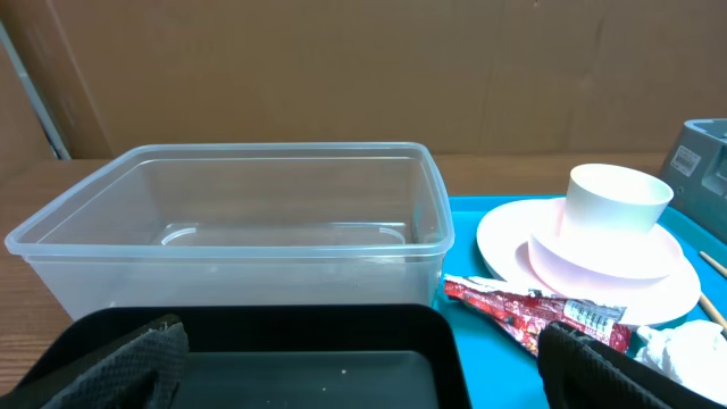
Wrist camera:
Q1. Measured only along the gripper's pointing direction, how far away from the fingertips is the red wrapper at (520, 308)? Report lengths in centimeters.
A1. 14.8 cm.

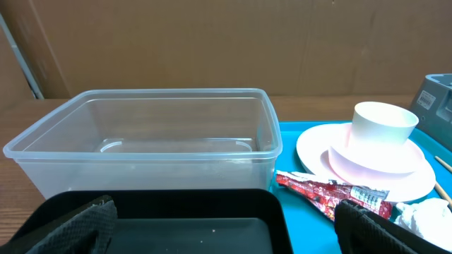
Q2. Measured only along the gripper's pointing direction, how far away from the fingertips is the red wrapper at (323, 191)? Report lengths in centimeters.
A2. 14.8 cm.

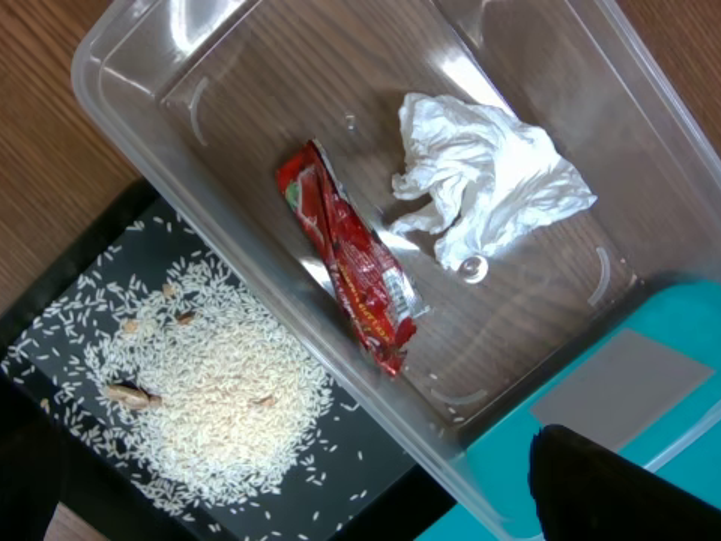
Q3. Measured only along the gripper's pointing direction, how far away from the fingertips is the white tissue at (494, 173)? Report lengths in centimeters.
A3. 17.3 cm.

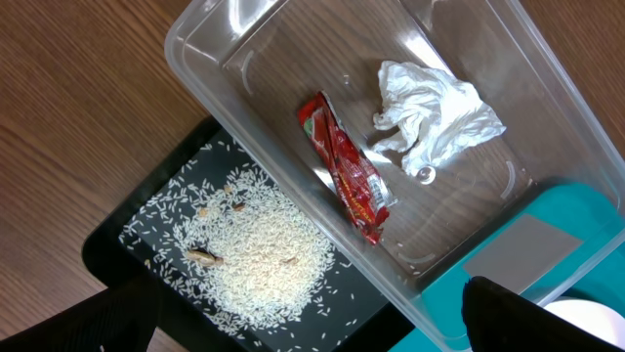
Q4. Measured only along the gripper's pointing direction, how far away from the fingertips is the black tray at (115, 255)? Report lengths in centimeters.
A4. 16.6 cm.

